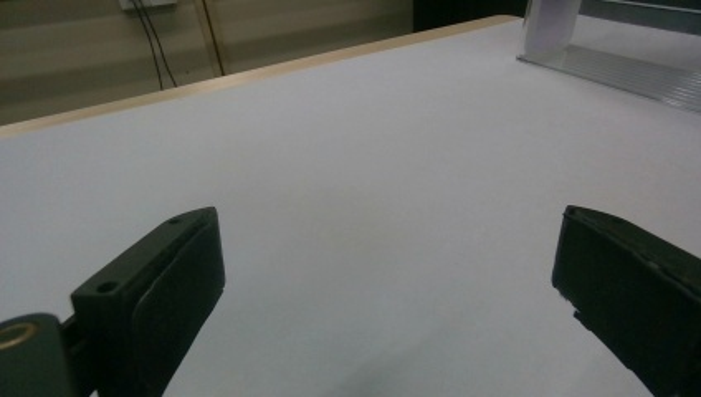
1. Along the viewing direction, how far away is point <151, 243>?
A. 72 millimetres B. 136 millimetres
A
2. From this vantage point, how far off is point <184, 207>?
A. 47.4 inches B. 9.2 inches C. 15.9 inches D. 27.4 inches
B
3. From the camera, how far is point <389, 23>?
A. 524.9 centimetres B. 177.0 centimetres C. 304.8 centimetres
B
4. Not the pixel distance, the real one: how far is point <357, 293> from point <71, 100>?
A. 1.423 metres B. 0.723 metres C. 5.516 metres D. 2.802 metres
A
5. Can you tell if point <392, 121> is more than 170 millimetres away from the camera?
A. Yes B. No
A
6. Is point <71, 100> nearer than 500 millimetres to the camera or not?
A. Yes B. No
B
